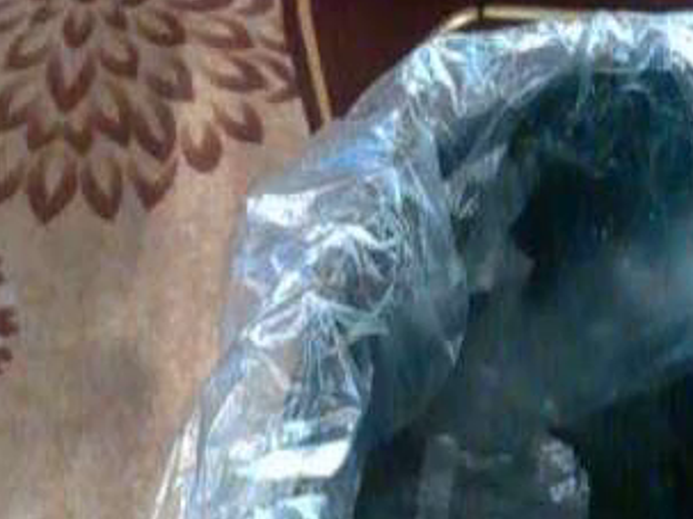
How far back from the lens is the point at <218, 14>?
94.3 cm
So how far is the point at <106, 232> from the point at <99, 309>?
7.6 cm
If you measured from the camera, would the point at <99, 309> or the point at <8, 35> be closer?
the point at <99, 309>
